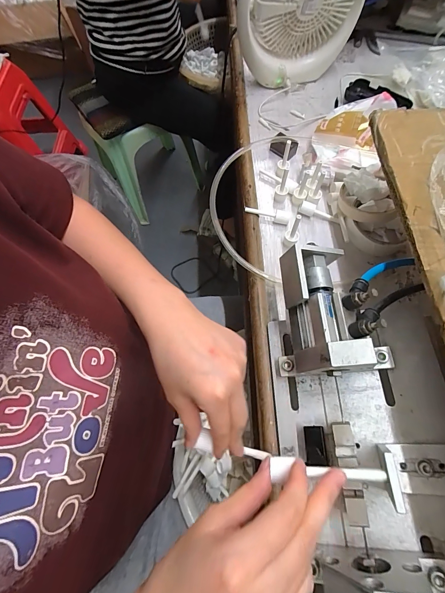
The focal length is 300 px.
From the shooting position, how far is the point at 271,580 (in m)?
0.189

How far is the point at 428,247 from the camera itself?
0.820 ft

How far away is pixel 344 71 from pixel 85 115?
0.751m

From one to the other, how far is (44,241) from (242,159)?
13.25 inches

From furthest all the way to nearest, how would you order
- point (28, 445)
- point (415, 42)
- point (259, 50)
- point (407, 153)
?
1. point (415, 42)
2. point (259, 50)
3. point (407, 153)
4. point (28, 445)

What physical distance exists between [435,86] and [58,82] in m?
1.672

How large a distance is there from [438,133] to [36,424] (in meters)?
0.437

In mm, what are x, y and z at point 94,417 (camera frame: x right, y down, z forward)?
(-86, 78, 220)

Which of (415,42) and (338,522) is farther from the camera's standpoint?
(415,42)

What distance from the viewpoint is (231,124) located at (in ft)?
2.580

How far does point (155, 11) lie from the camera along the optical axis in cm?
61.0

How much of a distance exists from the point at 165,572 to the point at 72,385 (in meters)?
0.127

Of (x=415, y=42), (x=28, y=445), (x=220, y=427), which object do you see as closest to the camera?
(x=28, y=445)

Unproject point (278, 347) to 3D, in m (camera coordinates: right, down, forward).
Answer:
(0.065, 0.052, 0.352)

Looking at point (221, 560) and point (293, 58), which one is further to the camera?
point (293, 58)

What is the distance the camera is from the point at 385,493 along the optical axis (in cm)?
28.5

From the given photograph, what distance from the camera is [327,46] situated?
17.93 inches

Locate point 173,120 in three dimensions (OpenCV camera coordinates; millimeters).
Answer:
(-146, -536, 834)

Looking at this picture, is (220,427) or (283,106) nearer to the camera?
(220,427)

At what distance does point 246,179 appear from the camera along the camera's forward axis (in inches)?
17.32

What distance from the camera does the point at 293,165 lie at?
463 mm

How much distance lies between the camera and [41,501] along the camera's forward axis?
0.187 meters

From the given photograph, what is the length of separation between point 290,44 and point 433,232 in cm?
44.2
